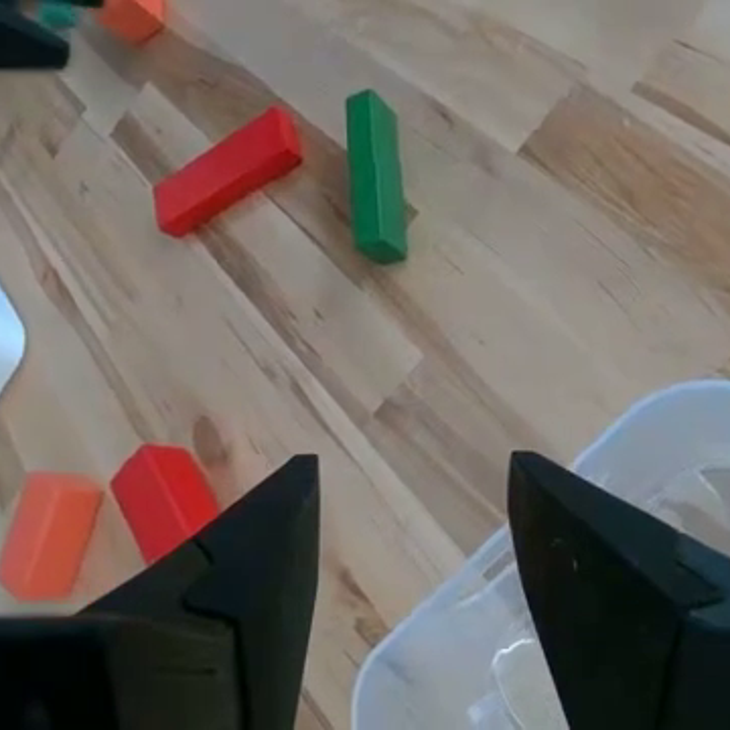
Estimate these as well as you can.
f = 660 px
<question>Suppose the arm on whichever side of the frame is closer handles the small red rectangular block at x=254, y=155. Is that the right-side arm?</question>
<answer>no</answer>
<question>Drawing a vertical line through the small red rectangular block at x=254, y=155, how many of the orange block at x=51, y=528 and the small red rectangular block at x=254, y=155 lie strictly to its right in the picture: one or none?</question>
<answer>none</answer>
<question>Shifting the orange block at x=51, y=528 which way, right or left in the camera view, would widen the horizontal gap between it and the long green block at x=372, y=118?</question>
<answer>left</answer>
